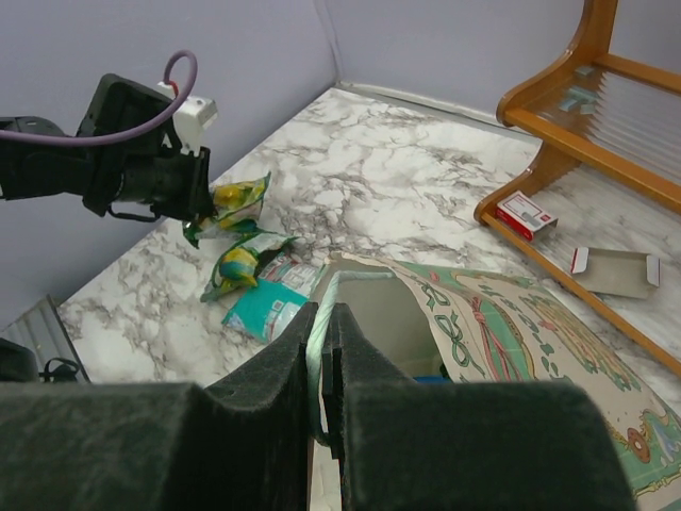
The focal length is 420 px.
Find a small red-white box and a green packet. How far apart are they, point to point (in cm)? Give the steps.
Small red-white box: at (528, 218), depth: about 51.8 cm
Green packet: at (237, 268), depth: about 55.2 cm
Gap in the image plane: about 37.4 cm
Depth gap = 55.2 - 51.8 = 3.4 cm
Total distance = sqrt(gap in the image plane^2 + depth gap^2) = sqrt(37.4^2 + 3.4^2) = 37.6 cm
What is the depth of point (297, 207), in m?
0.71
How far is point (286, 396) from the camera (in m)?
0.07
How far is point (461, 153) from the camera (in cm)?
66.8
